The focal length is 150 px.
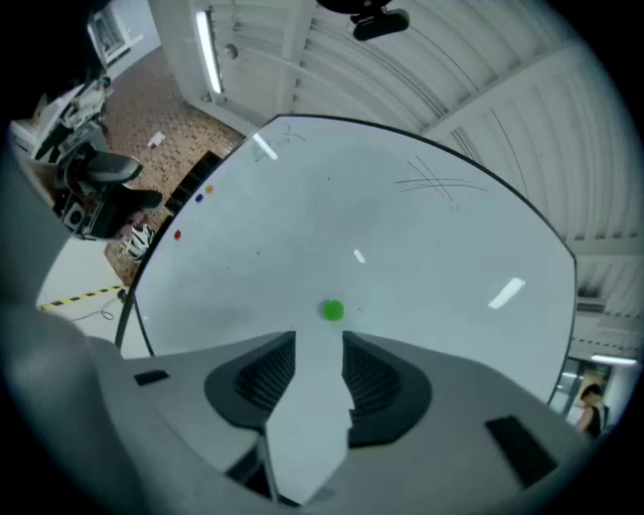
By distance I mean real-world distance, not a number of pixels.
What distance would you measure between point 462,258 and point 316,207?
27.6 centimetres

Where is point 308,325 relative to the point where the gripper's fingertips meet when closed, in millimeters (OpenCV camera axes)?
(-12, 53, 109)

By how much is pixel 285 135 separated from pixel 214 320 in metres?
0.538

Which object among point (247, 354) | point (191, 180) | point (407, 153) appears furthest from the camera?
point (191, 180)

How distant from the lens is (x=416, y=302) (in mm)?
198

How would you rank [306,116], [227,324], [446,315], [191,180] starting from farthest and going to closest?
[191,180]
[306,116]
[227,324]
[446,315]

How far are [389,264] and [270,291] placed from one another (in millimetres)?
199

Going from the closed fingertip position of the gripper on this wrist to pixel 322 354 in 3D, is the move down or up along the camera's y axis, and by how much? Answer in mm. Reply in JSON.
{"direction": "down", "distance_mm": 92}

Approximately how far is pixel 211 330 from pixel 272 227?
23.6cm

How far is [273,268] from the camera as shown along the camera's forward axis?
0.257 meters

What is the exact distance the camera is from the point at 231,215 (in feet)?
1.057

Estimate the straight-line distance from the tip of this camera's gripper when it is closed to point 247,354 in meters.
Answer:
0.052

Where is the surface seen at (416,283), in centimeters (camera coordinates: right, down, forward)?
(14.4, 4.3, 20.6)

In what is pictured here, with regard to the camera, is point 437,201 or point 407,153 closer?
point 437,201

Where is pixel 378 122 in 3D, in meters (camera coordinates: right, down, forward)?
(0.505, -1.160, 1.032)

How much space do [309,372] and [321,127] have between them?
0.597 meters

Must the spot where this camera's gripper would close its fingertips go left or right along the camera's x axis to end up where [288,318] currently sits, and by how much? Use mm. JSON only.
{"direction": "left", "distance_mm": 44}

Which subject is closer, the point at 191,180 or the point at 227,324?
the point at 227,324

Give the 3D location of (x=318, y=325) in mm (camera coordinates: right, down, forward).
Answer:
(-4, 105, 213)

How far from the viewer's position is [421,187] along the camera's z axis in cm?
25.7

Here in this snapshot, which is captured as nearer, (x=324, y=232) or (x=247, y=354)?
(x=247, y=354)

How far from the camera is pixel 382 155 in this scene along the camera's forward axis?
0.988 feet

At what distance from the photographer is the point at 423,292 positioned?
0.200 metres

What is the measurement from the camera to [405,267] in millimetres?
217

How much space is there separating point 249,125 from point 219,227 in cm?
267.9

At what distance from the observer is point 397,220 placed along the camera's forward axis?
0.799 ft

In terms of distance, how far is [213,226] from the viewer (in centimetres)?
32.6
